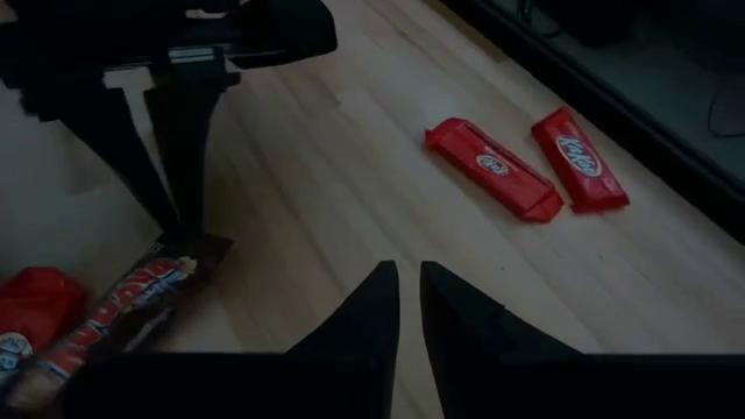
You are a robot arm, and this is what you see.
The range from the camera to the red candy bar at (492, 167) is 9.0 inches.
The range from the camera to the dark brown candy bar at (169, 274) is 6.3 inches.
